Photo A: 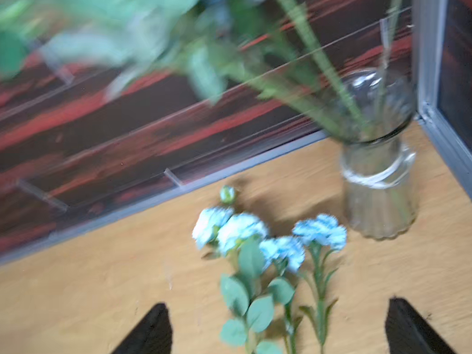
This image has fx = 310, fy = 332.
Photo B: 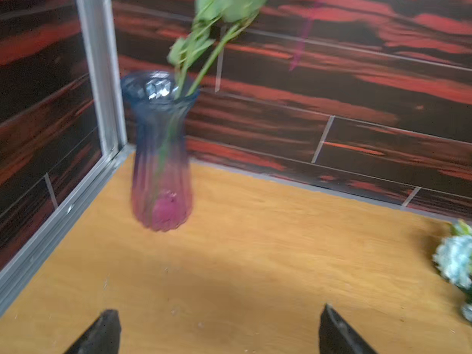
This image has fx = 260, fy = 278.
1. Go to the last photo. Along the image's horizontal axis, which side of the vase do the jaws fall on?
right
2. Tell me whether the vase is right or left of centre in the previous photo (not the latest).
right
